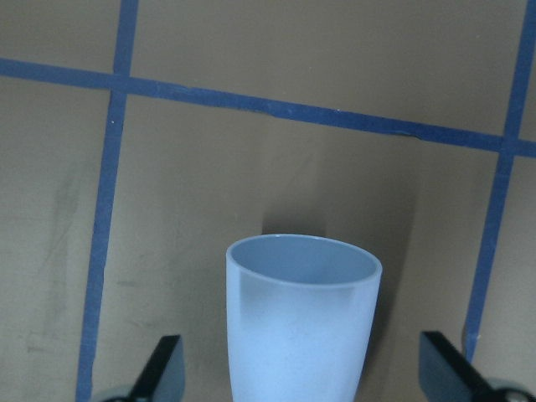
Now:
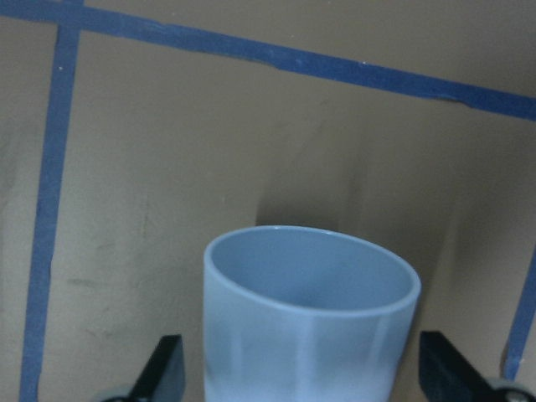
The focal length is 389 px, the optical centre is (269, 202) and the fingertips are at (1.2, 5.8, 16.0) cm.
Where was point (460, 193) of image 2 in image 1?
[417, 204]
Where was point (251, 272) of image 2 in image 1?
[262, 267]
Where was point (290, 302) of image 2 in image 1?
[290, 280]
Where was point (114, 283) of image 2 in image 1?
[153, 283]
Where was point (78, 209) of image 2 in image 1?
[125, 227]
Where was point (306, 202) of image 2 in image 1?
[300, 215]
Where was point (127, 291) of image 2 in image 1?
[163, 290]
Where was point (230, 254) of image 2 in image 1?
[245, 254]
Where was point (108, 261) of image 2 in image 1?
[148, 266]
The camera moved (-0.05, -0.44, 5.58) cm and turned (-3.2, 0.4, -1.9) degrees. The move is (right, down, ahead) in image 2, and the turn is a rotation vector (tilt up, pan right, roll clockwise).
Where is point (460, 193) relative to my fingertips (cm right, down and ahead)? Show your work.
In image 1: (417, 204)
Lens distortion: small
With the camera's turn undone = (417, 204) rotated by (3.2, -0.4, 1.9) degrees = (414, 187)
Shift in x = 414 - 460 = -46 px
Pixels from centre = 414 - 269 = 145 px
Depth = (focal length · move right - pixels from centre · move ahead) / shift = (389 · (-0.05) - 145 · 5.58) / (-46) = (-19.45 - 809.1) / (-46) = -828.55 / (-46) = 18.0 cm
Right of the camera = (x - centre x) · depth / focal length = (460 - 269) · 18.0 / 389 = 8.8 cm
Down from the camera = (y - centre y) · depth / focal length = (193 - 202) · 18.0 / 389 = -0.4 cm
Offset = (right, down, depth) - fingertips = (8.8, -0.4, 18.0) - (1.2, 5.8, 16.0) = (7.6, -6.2, 2.0) cm
If I closed now, would that point be between the fingertips? no
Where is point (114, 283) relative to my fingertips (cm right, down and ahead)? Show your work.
In image 1: (153, 283)
Lens distortion: small
With the camera's turn undone = (153, 283) rotated by (3.2, -0.4, 1.9) degrees = (149, 257)
Shift in x = 149 - 114 = 35 px
Pixels from centre = 149 - 269 = -120 px
Depth = (focal length · move right - pixels from centre · move ahead) / shift = (389 · (-0.05) - (-120) · 5.58) / 35 = (-19.45 - (-669.6)) / 35 = 650.15 / 35 = 18.6 cm
Right of the camera = (x - centre x) · depth / focal length = (114 - 269) · 18.6 / 389 = -7.4 cm
Down from the camera = (y - centre y) · depth / focal length = (283 - 202) · 18.6 / 389 = 3.9 cm
Offset = (right, down, depth) - fingertips = (-7.4, 3.9, 18.6) - (1.2, 5.8, 16.0) = (-8.6, -1.9, 2.6) cm
If I closed now, would that point be between the fingertips? no
